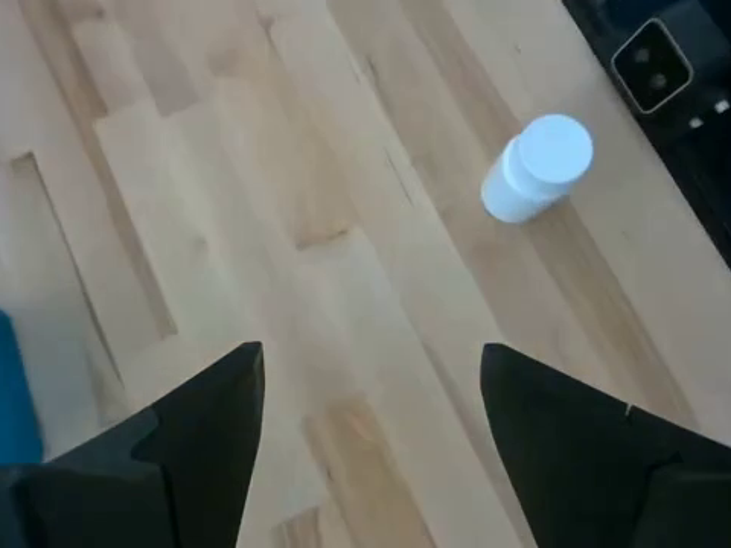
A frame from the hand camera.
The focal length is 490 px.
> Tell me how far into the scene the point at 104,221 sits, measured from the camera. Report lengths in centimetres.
It's roughly 32.6 centimetres from the lens.
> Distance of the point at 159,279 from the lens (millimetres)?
Around 319 millimetres.
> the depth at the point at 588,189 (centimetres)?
Around 33.5 centimetres.
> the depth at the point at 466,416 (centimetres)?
It's roughly 30.7 centimetres from the lens.
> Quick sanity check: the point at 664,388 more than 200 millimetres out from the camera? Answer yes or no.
Yes.
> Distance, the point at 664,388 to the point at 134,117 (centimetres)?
Best guess: 39.5 centimetres.
